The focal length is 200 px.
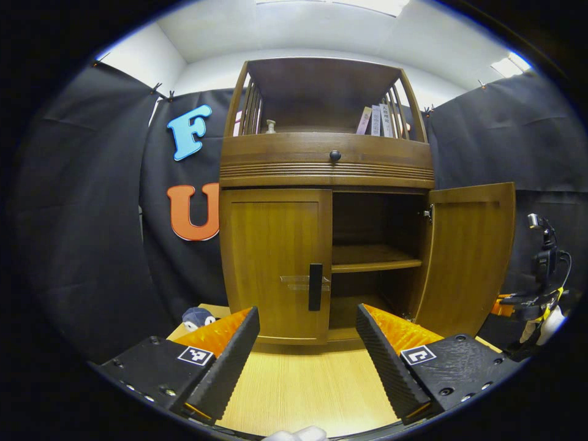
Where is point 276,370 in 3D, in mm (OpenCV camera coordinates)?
(-72, 547, 453)

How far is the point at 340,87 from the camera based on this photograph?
0.622 metres

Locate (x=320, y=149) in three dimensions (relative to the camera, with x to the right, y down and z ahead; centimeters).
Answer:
(6.0, -19.6, 44.2)

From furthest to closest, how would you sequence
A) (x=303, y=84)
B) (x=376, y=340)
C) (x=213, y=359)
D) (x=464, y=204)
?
1. (x=303, y=84)
2. (x=464, y=204)
3. (x=376, y=340)
4. (x=213, y=359)

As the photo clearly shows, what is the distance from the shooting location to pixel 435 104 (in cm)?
98.7

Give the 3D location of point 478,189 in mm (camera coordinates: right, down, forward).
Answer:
(363, -73, 255)

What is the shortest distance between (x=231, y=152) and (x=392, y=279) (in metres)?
0.722

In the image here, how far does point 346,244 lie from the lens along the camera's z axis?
73.9cm

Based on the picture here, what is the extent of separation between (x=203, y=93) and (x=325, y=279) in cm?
123.4

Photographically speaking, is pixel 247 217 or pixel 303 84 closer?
pixel 247 217

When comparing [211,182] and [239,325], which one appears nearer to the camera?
[239,325]

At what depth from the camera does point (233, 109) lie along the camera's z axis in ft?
1.564

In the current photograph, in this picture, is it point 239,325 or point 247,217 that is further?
point 247,217

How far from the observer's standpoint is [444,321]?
313mm

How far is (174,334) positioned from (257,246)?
1.867 feet

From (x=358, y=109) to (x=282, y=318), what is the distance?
100.8cm

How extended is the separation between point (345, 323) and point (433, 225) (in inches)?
18.86

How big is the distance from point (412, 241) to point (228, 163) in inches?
22.82

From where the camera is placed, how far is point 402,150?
16.72 inches

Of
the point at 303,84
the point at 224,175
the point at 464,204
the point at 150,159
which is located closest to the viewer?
the point at 464,204

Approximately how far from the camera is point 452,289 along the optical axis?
0.319 meters

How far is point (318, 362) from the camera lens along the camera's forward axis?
485 mm

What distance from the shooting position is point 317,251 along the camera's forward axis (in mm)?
466
